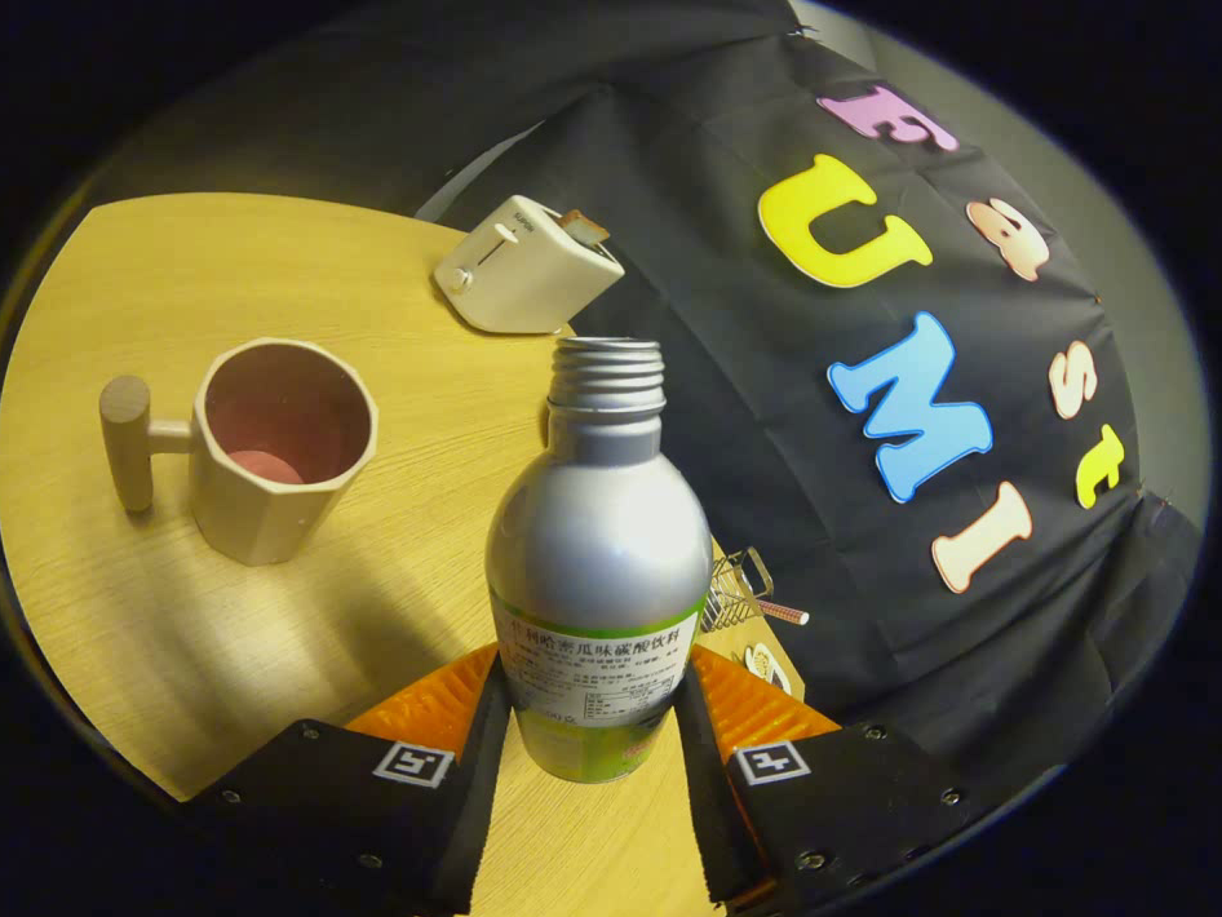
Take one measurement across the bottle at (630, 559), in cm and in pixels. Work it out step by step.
Physical span ~ 5.4 cm
Endpoints: (486, 559), (711, 559)
Apparent span = 711 - 486 = 225 px
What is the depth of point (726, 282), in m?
0.661
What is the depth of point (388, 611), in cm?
21.7
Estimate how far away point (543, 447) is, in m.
0.435
